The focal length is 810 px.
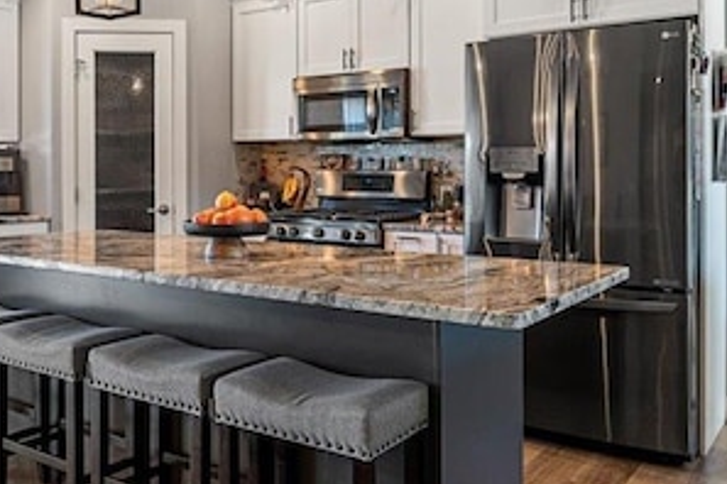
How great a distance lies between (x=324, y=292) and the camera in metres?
2.08

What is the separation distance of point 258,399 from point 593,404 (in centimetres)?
215

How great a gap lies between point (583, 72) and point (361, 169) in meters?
1.87

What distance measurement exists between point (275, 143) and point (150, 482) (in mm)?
3191

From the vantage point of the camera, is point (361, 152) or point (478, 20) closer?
point (478, 20)

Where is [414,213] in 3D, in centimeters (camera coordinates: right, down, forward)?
(29, -18, 496)

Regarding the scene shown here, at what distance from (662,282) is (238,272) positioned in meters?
2.10

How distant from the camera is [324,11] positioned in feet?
16.4

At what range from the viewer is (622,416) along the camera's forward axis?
3.81 m

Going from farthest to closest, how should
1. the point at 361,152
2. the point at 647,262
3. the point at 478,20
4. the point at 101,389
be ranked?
the point at 361,152 → the point at 478,20 → the point at 647,262 → the point at 101,389

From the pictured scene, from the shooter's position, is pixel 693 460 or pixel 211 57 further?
pixel 211 57

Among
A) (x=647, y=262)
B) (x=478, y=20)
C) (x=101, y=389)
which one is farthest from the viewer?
(x=478, y=20)

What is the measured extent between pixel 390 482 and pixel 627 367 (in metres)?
1.76

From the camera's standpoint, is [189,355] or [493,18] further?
[493,18]

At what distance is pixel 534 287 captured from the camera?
224 cm

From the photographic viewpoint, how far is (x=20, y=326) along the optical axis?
9.24 ft

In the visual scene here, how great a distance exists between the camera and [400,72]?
477 cm

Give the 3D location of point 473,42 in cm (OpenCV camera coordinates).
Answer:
(56, -105, 427)

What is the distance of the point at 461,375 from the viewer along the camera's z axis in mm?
2383

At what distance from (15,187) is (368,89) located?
94.1 inches

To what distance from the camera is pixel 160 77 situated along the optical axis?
5.05 meters

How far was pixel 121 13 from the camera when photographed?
2945 mm

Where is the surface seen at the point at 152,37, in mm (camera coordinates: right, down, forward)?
(-1370, -1331, 5007)
